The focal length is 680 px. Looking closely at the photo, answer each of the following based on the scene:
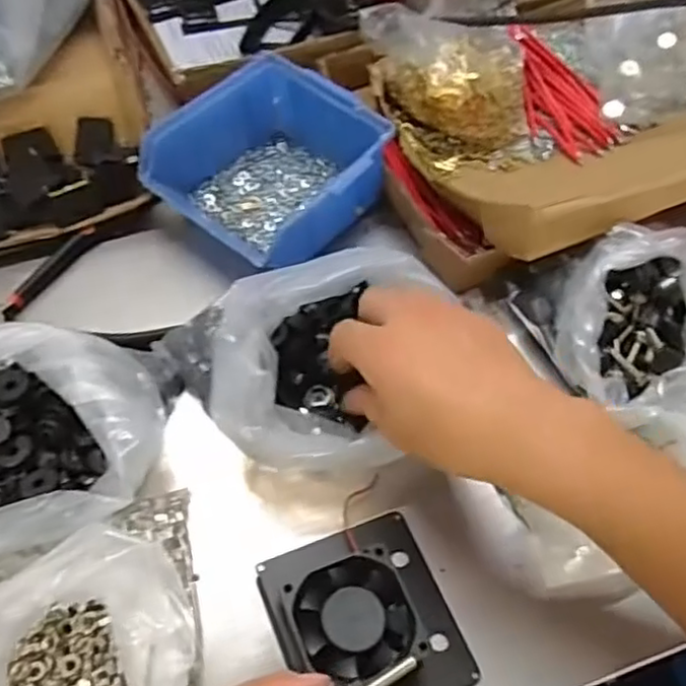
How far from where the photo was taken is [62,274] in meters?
0.480

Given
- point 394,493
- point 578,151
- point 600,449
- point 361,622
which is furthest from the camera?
point 578,151

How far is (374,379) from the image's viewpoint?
0.333 metres

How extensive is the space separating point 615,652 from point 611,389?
0.468 feet

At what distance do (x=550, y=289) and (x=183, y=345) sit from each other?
0.765 ft

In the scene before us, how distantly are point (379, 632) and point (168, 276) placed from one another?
28.7 centimetres

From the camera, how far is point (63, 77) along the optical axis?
0.497 m

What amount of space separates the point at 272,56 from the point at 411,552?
357mm

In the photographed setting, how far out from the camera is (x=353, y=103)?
0.481 metres

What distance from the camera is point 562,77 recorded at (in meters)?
0.550

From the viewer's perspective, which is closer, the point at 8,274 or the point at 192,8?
the point at 8,274

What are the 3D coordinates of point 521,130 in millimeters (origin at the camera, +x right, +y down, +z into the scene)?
(134, -158, 526)

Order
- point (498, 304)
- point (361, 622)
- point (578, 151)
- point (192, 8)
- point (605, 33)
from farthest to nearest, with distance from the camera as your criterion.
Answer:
1. point (192, 8)
2. point (605, 33)
3. point (578, 151)
4. point (498, 304)
5. point (361, 622)

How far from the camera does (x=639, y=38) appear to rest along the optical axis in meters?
0.586

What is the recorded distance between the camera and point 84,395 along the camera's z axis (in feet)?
1.181

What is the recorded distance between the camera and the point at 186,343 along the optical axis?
0.432 metres

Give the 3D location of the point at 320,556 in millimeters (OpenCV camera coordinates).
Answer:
(-12, 117, 364)

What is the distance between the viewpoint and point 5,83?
0.450 meters

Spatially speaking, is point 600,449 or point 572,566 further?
point 572,566

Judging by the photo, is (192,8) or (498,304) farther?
(192,8)

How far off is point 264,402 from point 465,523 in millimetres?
135

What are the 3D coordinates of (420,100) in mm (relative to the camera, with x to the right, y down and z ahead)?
(57, -174, 512)

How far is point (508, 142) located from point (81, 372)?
13.89 inches
